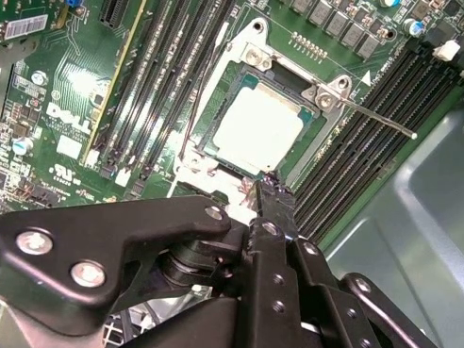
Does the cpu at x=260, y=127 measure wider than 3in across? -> Nope
